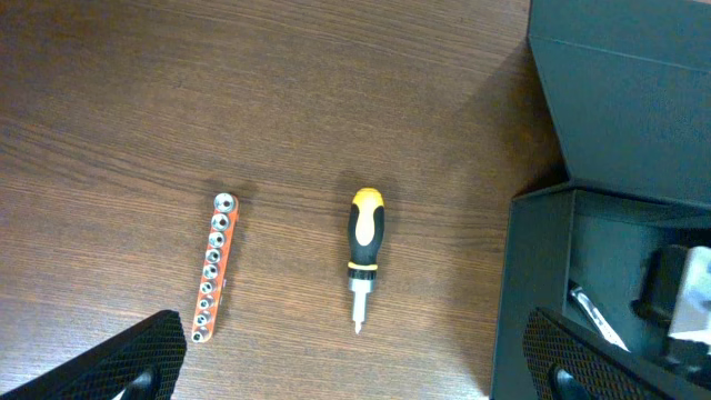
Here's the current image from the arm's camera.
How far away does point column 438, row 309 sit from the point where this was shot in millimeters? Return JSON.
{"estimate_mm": 316}
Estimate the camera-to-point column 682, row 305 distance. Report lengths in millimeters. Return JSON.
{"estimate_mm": 186}
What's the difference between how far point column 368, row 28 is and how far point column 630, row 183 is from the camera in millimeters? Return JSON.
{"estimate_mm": 84}
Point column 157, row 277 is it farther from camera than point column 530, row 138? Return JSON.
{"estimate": false}
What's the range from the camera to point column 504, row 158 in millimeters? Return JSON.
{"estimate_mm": 340}
